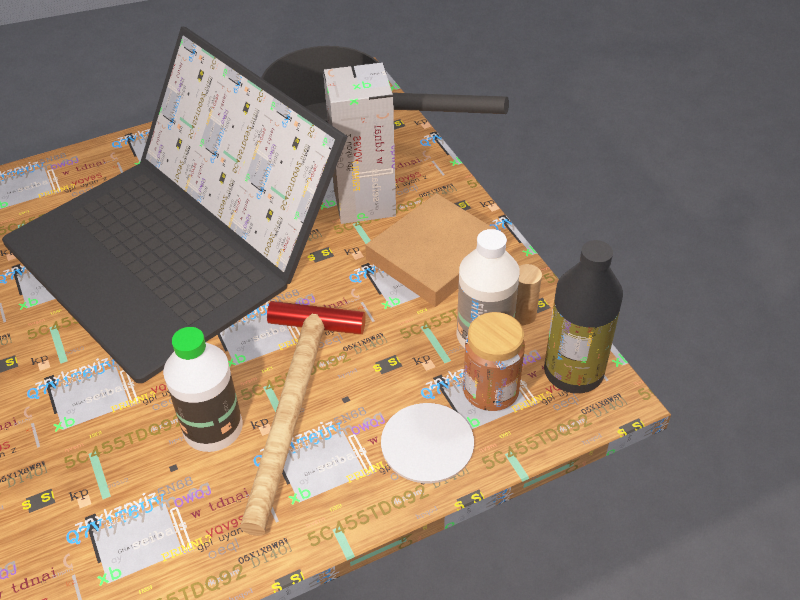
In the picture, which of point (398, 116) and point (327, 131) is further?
point (398, 116)

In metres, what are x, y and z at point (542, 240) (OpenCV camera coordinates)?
(0.377, -0.157, 2.507)

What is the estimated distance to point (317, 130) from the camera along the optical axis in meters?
1.078

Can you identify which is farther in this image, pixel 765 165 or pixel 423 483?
pixel 765 165

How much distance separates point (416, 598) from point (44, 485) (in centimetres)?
104.5

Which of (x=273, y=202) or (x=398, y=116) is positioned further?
(x=398, y=116)

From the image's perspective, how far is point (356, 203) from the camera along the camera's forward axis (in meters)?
1.192

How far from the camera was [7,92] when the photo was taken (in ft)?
9.814

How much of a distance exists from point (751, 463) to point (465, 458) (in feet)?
4.214

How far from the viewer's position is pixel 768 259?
8.026 ft

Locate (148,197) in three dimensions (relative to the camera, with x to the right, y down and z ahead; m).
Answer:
(-0.327, -0.133, 1.235)

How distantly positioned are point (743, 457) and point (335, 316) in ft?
4.299

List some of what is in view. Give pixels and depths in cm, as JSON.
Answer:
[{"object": "bottle", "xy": [583, 321], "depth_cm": 94.2}, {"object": "laptop", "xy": [189, 213], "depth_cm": 121.3}]

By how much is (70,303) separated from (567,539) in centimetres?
119.2

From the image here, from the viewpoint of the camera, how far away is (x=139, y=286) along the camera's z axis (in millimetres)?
1130

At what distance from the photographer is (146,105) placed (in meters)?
2.934

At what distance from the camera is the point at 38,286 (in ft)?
3.770

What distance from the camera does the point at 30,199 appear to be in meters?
1.256
